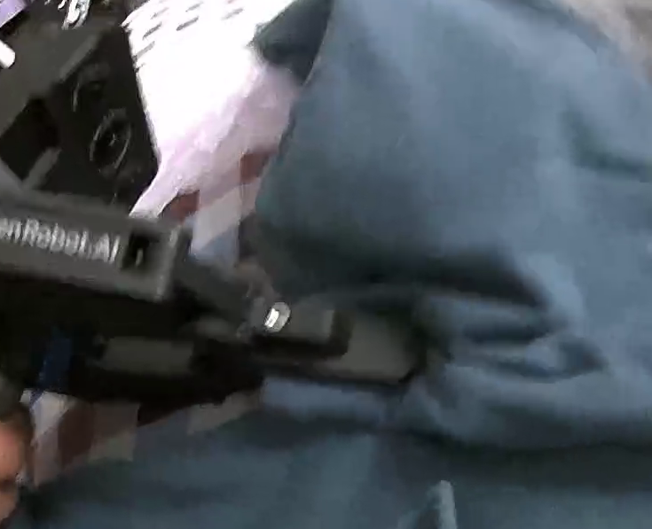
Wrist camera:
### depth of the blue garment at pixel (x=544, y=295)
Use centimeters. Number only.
12.3

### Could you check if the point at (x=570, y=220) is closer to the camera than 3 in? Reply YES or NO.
NO.

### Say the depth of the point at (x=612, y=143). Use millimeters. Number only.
140

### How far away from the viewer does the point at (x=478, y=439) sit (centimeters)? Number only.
12.5

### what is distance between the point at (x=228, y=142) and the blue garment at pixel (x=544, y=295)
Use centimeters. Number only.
19.6

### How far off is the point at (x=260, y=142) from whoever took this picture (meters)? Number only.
0.261

